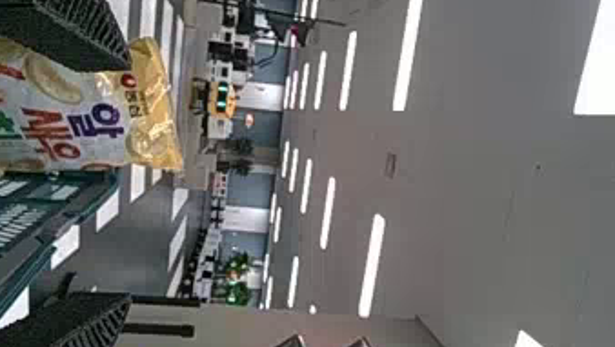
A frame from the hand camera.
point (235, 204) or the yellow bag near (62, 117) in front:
The yellow bag near (62, 117)
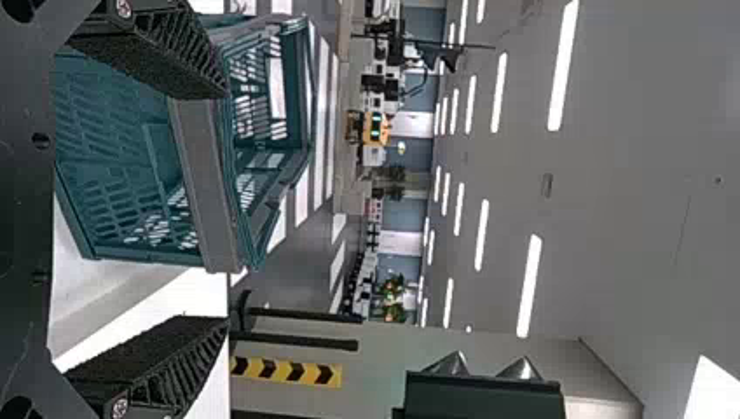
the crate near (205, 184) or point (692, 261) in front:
The crate near (205, 184)
